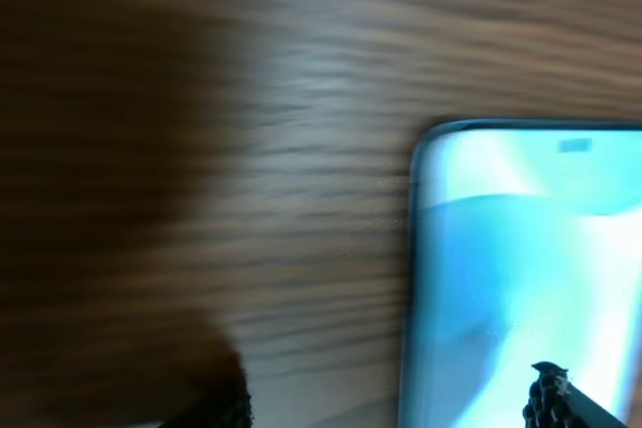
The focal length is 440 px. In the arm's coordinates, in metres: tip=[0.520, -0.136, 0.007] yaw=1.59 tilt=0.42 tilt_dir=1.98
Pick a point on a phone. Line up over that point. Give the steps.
Phone: at (545, 198)
Going straight down, the gripper lands at: (352, 368)
Offset right in the picture ≈ 0.049 m
Offset up in the picture ≈ 0.039 m
Picture right, in the arm's axes = (cos(yaw), sin(yaw)) = (cos(1.59), sin(1.59)) = (-0.019, 1.000)
Picture up, in the arm's axes = (-sin(yaw), cos(yaw)) = (-1.000, -0.019)
Move = offset right × picture right + offset up × picture up = 0.049 × (-0.019, 1.000) + 0.039 × (-1.000, -0.019) = (-0.040, 0.048) m
Target = tip + move = (0.520, -0.136) + (-0.040, 0.048) = (0.480, -0.088) m
Length of the move = √((-0.040)² + 0.048²) = 0.062 m
Lined up to begin with (within 0.02 m)? 0.062 ≥ 0.02, so no
